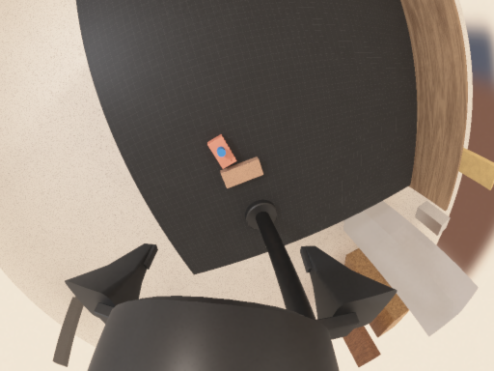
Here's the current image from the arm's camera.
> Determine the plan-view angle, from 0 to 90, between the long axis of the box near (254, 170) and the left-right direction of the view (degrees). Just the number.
18
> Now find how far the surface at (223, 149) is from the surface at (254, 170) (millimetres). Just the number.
99
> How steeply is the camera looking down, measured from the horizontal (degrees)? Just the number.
61
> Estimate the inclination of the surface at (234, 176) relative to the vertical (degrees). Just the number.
90
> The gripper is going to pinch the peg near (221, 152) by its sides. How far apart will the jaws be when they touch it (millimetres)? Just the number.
18
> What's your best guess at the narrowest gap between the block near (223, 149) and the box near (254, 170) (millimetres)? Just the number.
10
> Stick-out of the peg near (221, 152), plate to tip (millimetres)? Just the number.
20
